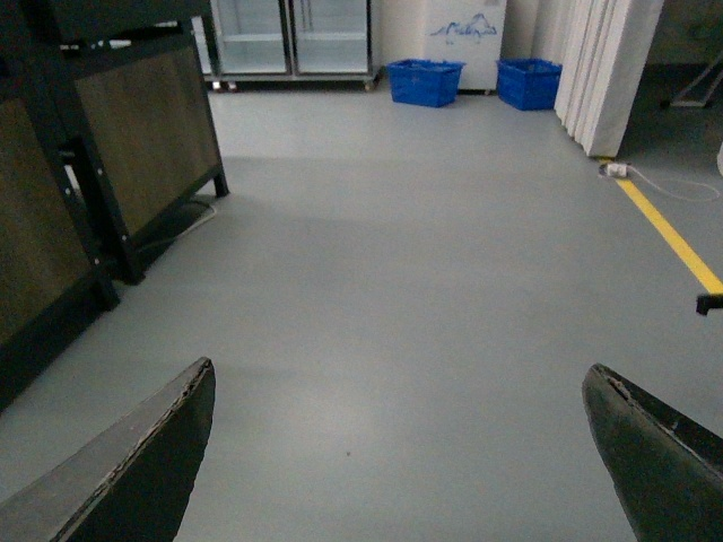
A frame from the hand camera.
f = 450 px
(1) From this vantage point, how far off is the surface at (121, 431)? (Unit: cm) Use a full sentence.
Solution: The z-distance from the camera to the surface at (121, 431) is 7.4 cm.
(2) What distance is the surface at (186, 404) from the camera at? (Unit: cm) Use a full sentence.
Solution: In this image, the depth of the surface at (186, 404) is roughly 8.4 cm.
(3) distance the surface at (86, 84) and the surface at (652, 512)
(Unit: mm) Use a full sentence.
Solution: A string stretched from the surface at (86, 84) to the surface at (652, 512) would measure 1323 mm.
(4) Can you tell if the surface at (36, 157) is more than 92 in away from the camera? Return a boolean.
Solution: False
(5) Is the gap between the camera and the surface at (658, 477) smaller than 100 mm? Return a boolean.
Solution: True
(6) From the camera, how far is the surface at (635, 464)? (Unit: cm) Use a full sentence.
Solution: Seen from the camera, the surface at (635, 464) lies at a depth of 8.3 cm.
